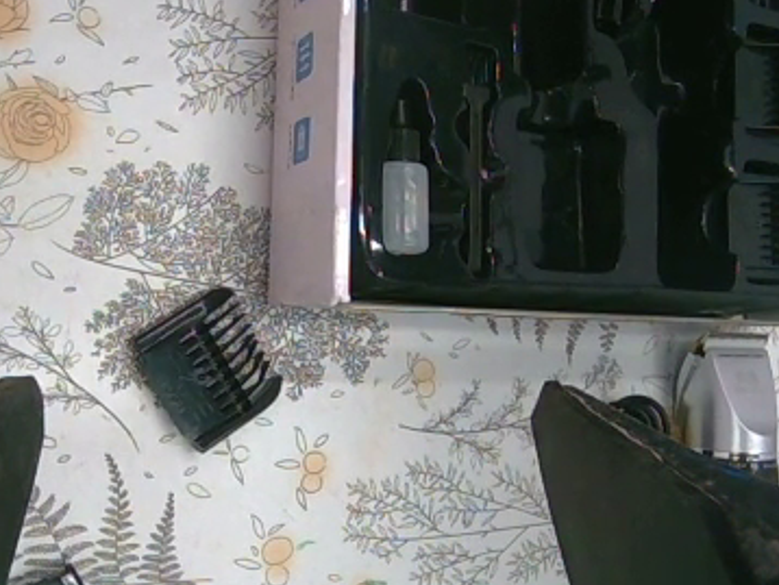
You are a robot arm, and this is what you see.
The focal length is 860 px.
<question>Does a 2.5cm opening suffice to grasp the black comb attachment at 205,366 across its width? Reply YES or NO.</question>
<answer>NO</answer>
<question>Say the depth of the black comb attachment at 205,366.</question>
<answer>~31.0cm</answer>
